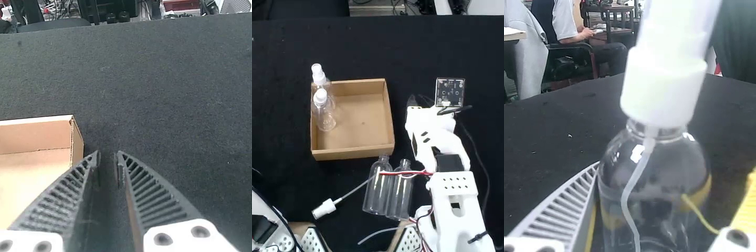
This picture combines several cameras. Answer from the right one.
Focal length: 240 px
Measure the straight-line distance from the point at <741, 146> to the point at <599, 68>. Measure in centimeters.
156.1 centimeters

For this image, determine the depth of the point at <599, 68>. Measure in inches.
68.1 inches

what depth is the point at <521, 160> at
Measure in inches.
9.9 inches

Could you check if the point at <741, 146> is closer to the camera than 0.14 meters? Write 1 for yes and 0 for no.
0

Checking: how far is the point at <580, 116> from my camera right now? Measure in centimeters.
34.6 centimeters

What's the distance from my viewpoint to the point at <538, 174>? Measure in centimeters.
23.1 centimeters

